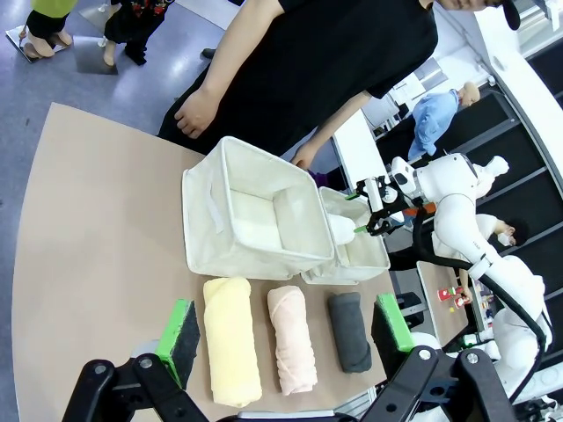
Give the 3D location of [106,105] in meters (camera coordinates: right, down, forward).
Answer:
(-0.955, -0.604, 1.501)

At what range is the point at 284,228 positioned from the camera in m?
0.761

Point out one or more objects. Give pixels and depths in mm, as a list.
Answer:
- pink towel (290, 338): 573 mm
- yellow towel (230, 338): 472 mm
- dark grey towel (351, 330): 726 mm

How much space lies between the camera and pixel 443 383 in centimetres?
8.1

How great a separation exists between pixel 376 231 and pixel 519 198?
425.8 centimetres

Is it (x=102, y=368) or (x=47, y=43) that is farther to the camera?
(x=47, y=43)

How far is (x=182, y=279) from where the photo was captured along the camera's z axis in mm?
522

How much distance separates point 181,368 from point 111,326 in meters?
0.365

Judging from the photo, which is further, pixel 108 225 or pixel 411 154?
pixel 411 154

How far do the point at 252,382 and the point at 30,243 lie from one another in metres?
0.386

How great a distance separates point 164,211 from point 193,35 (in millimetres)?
2520

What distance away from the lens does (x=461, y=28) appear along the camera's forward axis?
358.0 cm

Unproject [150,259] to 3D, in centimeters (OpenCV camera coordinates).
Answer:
(-21.2, 7.2, 49.2)

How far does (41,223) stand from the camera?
0.370 metres

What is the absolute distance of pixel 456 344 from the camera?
6.366ft

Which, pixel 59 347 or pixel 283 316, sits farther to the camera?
pixel 283 316

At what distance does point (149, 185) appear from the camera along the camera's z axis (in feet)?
1.811

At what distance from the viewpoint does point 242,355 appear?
0.460 metres
